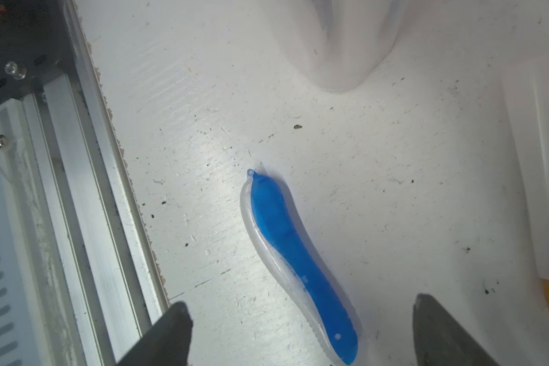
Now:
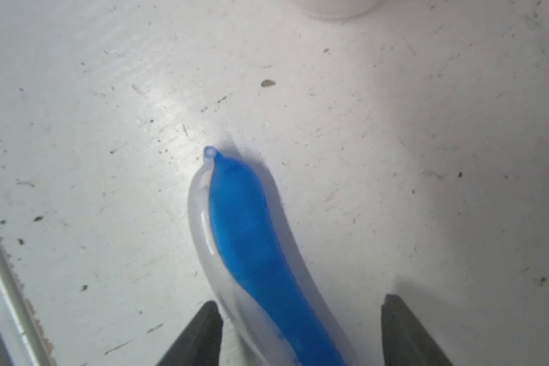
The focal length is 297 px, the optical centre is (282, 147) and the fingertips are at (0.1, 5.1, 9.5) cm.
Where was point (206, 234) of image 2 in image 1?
[250, 217]
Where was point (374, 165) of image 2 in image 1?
[359, 175]
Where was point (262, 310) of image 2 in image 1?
[286, 262]
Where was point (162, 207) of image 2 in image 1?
[234, 198]
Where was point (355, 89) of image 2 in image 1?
[348, 130]
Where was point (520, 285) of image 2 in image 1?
[453, 252]
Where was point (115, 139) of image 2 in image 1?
[210, 157]
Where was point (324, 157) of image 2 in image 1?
[330, 169]
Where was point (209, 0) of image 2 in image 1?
[266, 81]
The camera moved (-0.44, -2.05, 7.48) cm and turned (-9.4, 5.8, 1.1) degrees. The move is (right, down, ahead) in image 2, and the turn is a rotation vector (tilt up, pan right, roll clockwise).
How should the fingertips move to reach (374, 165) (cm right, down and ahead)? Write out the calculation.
Match in image 1: (359, 175)
Lens distortion: small
With the camera's turn undone = (359, 175) rotated by (9.4, -5.8, -1.1) degrees = (328, 125)
Disparity in x = 328 - 374 = -46 px
Pixels from centre = 328 - 282 = 46 px
Depth = (focal length * move right - pixels from centre * move ahead) / disparity = (297 * (-0.44) - 46 * 7.48) / (-46) = (-130.68 - 344.08) / (-46) = -474.76 / (-46) = 10.3 cm
Right of the camera = (x - centre x) * depth / focal length = (374 - 282) * 10.3 / 297 = 3.2 cm
Down from the camera = (y - centre y) * depth / focal length = (165 - 147) * 10.3 / 297 = 0.6 cm
Offset = (right, down, depth) - fingertips = (3.2, 0.6, 10.3) - (0.1, 5.1, 9.5) = (3.1, -4.5, 0.8) cm
Would closing now pinch that exact spot? no
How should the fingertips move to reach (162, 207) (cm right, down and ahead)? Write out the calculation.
Match in image 1: (234, 198)
Lens distortion: small
With the camera's turn undone = (234, 198) rotated by (9.4, -5.8, -1.1) degrees = (204, 151)
Disparity in y = 151 - 207 = -56 px
Pixels from centre = 151 - 147 = 4 px
Depth = (focal length * move down - pixels from centre * move ahead) / disparity = (297 * (-2.05) - 4 * 7.48) / (-56) = (-608.85 - 29.92) / (-56) = -638.77 / (-56) = 11.4 cm
Right of the camera = (x - centre x) * depth / focal length = (162 - 282) * 11.4 / 297 = -4.6 cm
Down from the camera = (y - centre y) * depth / focal length = (207 - 147) * 11.4 / 297 = 2.3 cm
Offset = (right, down, depth) - fingertips = (-4.6, 2.3, 11.4) - (0.1, 5.1, 9.5) = (-4.7, -2.8, 1.9) cm
Would closing now pinch that exact spot? no
